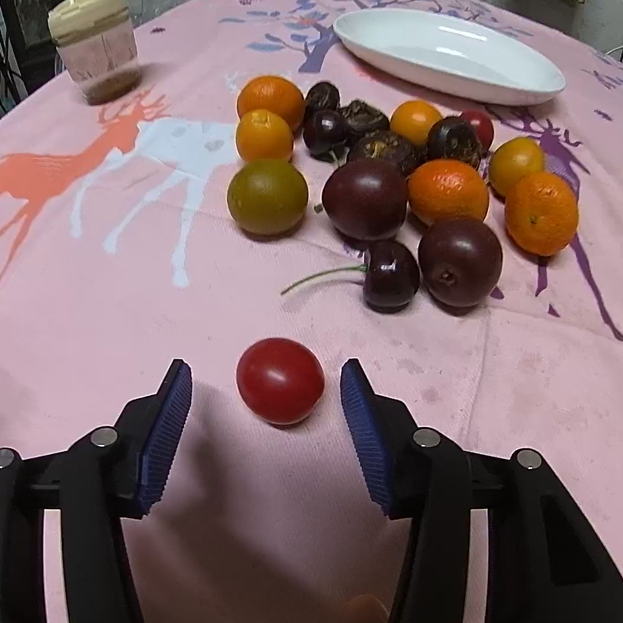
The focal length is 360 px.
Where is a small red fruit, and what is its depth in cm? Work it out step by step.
Pixel: (279, 376)
Opposite edges: (242, 355), (315, 404)
Span in pixels = sqrt((315 - 242)^2 + (404 - 355)^2) = 88 px
Physical span: about 3.0 cm
Depth = focal length * physical span / span in pixels = 360 * 3.0 / 88 = 12.3 cm
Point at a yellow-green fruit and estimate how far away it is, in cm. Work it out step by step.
Pixel: (266, 194)
Opposite edges: (227, 197), (308, 197)
Span in pixels = 308 - 227 = 81 px
Physical span: about 3.9 cm
Depth = focal length * physical span / span in pixels = 360 * 3.9 / 81 = 17.3 cm
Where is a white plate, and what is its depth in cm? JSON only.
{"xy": [446, 53], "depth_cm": 31.7}
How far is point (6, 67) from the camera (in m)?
1.395
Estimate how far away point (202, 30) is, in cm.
40.7
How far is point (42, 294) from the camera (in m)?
0.176
